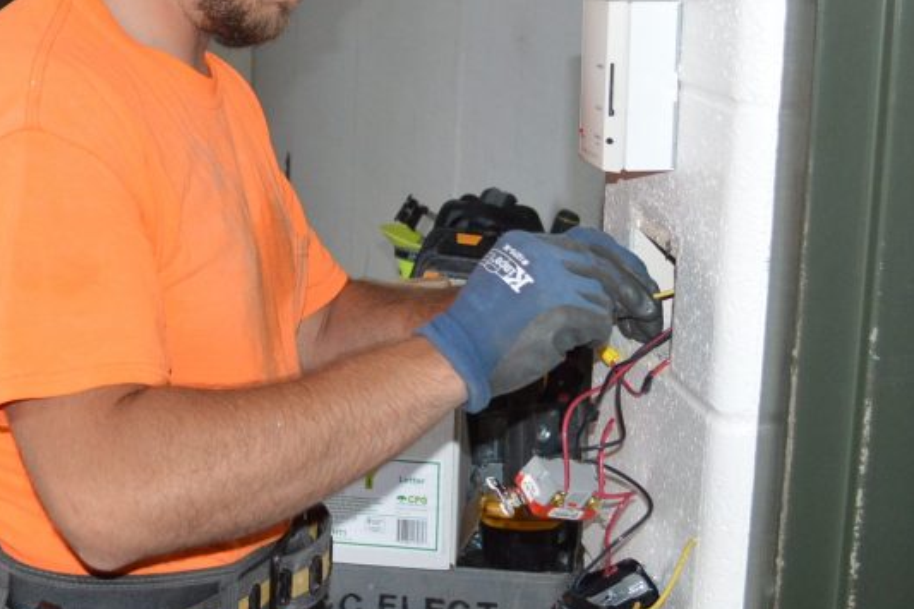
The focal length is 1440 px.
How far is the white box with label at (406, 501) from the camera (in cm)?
151.6
